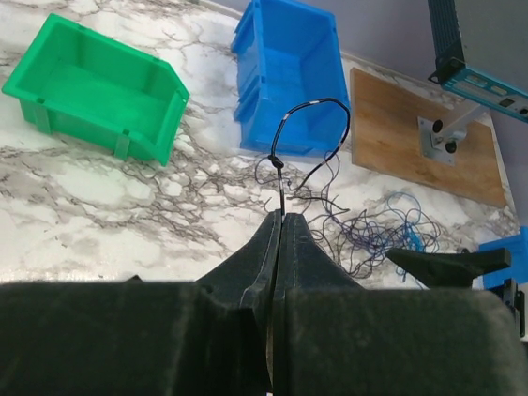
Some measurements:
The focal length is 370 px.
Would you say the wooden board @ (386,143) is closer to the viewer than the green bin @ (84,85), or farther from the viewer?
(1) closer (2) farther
2
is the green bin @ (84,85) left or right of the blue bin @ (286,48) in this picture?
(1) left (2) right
1
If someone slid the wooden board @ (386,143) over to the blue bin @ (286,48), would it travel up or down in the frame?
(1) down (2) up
2
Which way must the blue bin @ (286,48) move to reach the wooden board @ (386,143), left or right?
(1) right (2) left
1
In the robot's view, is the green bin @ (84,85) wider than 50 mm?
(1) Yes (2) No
1
